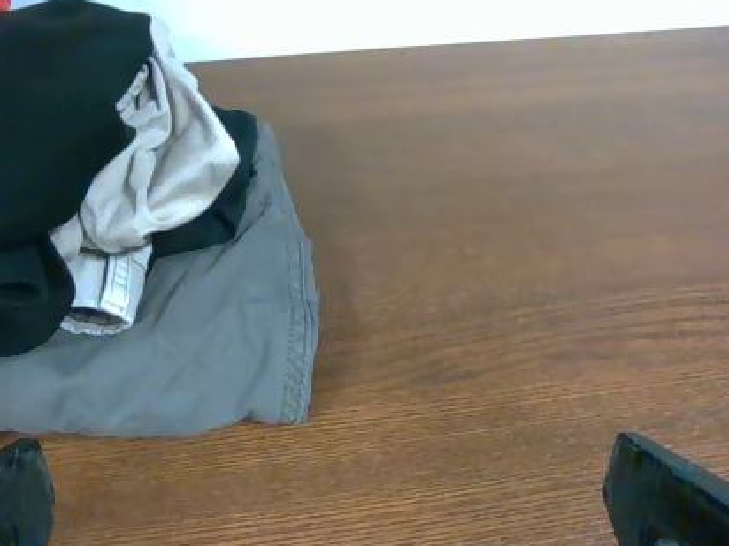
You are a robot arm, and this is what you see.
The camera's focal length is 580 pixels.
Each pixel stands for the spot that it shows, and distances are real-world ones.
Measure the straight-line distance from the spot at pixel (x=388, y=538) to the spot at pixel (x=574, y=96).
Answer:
43.3cm
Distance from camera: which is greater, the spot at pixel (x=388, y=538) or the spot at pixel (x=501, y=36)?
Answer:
The spot at pixel (x=501, y=36)
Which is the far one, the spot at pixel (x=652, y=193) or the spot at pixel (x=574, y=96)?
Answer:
The spot at pixel (x=574, y=96)
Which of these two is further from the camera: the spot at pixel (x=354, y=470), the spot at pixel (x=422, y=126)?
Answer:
The spot at pixel (x=422, y=126)
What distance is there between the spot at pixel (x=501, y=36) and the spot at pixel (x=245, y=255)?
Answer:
47.0cm
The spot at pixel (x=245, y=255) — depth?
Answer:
27.6cm
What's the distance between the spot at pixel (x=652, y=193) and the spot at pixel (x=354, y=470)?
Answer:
29.9cm
